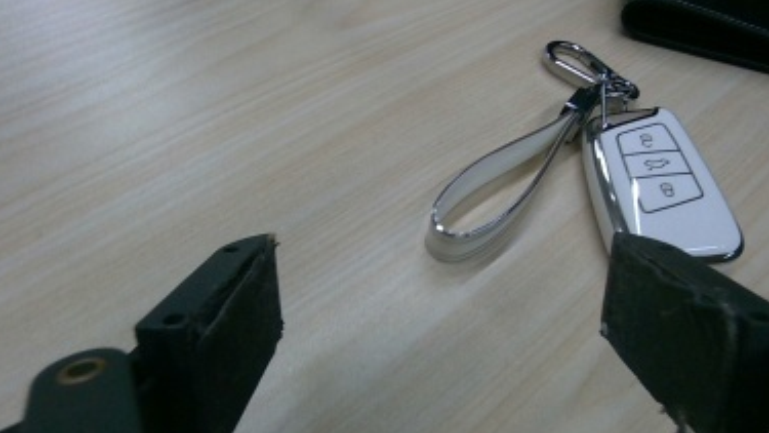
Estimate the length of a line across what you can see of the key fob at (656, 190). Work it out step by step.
Actual size ≈ 3.9 cm
Edges: (596, 208), (710, 175)
Size in the image = √((710 − 596)² + (208 − 175)²) = 119 px
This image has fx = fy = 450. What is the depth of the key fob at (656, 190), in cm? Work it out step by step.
Depth = focal length × actual size / size in the image = 450 × 3.9 / 119 = 14.7 cm
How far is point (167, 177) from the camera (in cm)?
15.8
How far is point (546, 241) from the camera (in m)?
0.151
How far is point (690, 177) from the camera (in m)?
0.149
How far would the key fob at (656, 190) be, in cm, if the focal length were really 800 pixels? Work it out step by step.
Depth = focal length × actual size / size in the image = 800 × 3.9 / 119 = 26.2 cm
